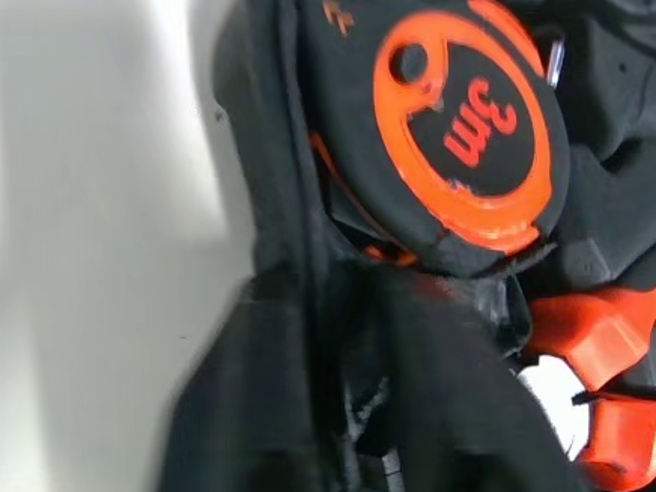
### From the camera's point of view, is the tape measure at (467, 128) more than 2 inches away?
Yep

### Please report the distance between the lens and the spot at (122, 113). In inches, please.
The spot at (122, 113) sits about 4 inches away.

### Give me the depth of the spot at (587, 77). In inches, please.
About 5 inches.

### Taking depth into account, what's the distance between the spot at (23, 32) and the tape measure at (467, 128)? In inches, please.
The distance is about 3 inches.

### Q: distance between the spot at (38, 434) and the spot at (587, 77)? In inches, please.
My estimate is 5 inches.

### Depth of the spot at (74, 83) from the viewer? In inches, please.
The depth is 4 inches.

